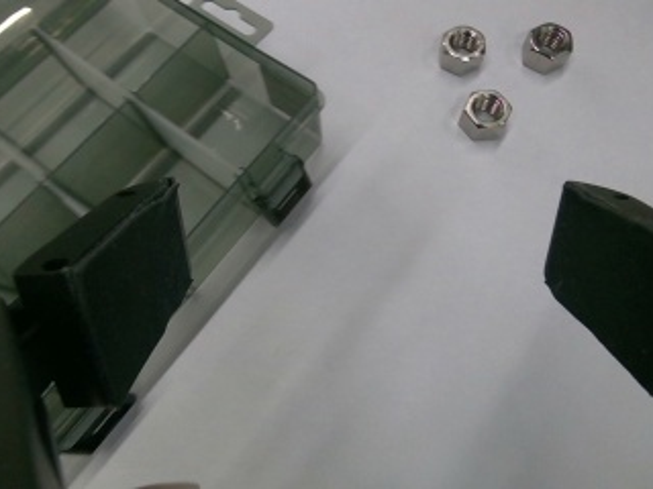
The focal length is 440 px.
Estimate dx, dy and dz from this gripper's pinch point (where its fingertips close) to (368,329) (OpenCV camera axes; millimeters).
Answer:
(9, 41, 83)

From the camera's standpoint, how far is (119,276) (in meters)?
0.08

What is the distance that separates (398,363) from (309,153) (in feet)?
0.34

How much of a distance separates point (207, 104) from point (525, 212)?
167 millimetres

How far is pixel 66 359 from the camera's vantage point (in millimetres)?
71

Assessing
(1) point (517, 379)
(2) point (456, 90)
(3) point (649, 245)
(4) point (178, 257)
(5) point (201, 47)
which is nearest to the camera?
(3) point (649, 245)

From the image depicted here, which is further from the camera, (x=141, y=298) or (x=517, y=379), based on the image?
(x=517, y=379)

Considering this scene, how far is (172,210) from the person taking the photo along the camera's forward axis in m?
0.09

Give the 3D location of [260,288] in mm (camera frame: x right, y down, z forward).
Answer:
(-29, 20, 200)

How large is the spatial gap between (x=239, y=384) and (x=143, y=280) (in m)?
0.12

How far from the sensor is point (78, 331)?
69 mm

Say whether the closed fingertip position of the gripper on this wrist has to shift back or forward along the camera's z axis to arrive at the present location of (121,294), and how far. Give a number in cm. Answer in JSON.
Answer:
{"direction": "back", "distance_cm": 3.1}

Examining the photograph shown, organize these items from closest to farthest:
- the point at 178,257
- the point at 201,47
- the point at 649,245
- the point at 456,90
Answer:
the point at 649,245
the point at 178,257
the point at 201,47
the point at 456,90

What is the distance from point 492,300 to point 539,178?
6.5 cm

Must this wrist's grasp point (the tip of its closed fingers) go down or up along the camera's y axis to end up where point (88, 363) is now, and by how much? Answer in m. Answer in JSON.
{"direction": "down", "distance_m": 0.024}

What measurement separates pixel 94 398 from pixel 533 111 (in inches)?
8.72

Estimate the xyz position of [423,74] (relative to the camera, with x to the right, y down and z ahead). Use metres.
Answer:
(0.051, -0.089, 0.228)

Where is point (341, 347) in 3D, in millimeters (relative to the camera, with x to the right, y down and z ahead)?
(7, 44, 189)

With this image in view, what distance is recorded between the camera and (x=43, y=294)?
2.61 inches

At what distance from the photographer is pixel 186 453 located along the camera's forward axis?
0.18m

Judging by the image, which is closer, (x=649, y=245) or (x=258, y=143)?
(x=649, y=245)

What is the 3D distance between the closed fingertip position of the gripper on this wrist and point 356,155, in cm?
11.6

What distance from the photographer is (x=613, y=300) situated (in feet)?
0.26

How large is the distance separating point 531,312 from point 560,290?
102 mm

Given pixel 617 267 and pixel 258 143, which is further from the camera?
pixel 258 143

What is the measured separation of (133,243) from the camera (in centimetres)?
8.0

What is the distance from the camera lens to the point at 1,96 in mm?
212
